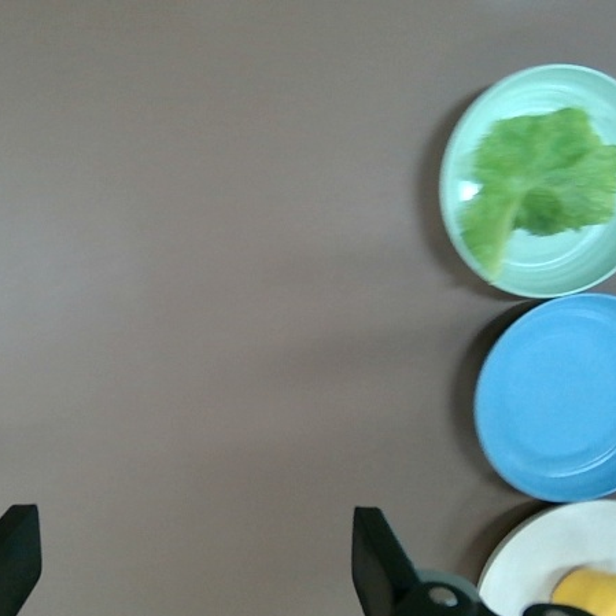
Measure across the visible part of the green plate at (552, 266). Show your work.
True span ≈ 19.7 cm
Edge pixels: (551, 65), (551, 297)
Span in pixels = 297 - 65 = 232 px
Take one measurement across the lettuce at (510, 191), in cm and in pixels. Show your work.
True span ≈ 13.5 cm
Edge pixels: (460, 218), (604, 144)
Span in pixels = √((604 - 460)² + (218 - 144)²) = 162 px
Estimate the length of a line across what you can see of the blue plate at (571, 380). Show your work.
True span ≈ 19.6 cm
Edge pixels: (569, 297), (569, 501)
Span in pixels = 501 - 297 = 204 px
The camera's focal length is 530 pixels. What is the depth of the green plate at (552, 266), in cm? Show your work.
Distance from the camera = focal length × true span / span in pixels = 530 × 19.7 / 232 = 45.0 cm
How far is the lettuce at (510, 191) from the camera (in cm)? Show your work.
Distance from the camera = focal length × true span / span in pixels = 530 × 13.5 / 162 = 44.2 cm
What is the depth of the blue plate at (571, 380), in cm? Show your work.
Distance from the camera = focal length × true span / span in pixels = 530 × 19.6 / 204 = 50.9 cm
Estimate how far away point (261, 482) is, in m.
0.510
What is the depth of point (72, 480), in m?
0.500
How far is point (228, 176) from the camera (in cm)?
47.1
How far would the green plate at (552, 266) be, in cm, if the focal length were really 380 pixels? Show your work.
Distance from the camera = focal length × true span / span in pixels = 380 × 19.7 / 232 = 32.3 cm
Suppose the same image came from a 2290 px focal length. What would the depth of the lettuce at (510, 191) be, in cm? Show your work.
Distance from the camera = focal length × true span / span in pixels = 2290 × 13.5 / 162 = 190.8 cm
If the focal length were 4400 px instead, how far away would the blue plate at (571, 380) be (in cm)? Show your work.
Distance from the camera = focal length × true span / span in pixels = 4400 × 19.6 / 204 = 422.7 cm
